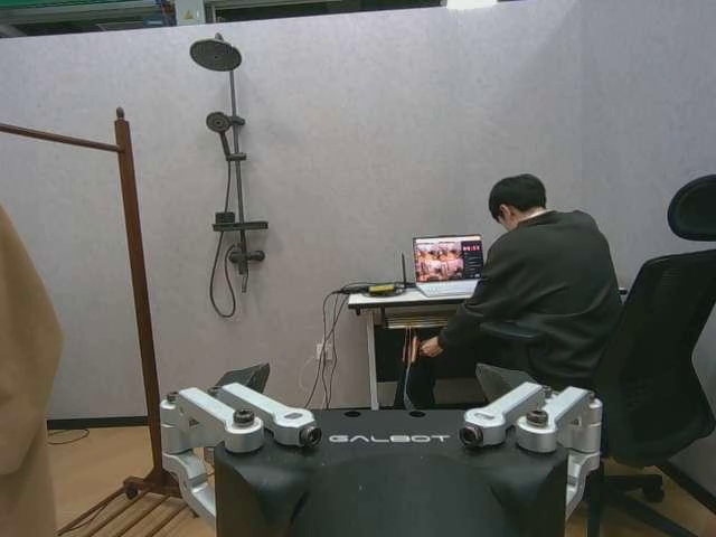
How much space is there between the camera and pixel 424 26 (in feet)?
7.388

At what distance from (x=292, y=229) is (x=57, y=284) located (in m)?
1.368

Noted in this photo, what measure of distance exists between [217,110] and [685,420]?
2372mm

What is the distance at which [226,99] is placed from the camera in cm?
231.5

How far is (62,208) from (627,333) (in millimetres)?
2691

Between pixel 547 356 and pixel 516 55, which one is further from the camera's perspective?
pixel 516 55

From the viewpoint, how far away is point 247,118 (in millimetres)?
2322

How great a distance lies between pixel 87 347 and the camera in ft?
8.091

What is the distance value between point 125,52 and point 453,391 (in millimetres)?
2541

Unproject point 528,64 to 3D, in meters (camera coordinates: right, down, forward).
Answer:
(0.908, -1.074, 2.256)

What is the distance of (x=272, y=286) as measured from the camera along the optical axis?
240.2 cm

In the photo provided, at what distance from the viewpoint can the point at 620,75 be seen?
191.6cm

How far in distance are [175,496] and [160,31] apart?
2213 millimetres

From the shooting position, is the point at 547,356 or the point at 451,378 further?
the point at 451,378

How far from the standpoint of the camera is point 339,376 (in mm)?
2429

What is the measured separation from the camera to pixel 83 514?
1.560 metres

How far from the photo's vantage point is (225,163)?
2.346 metres

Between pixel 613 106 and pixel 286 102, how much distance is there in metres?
1.577

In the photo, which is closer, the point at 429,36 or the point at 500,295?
the point at 500,295

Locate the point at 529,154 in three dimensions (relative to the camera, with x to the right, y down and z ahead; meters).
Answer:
(0.927, -0.612, 2.297)

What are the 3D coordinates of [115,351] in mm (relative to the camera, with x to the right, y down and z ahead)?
(-1347, 458, 2464)
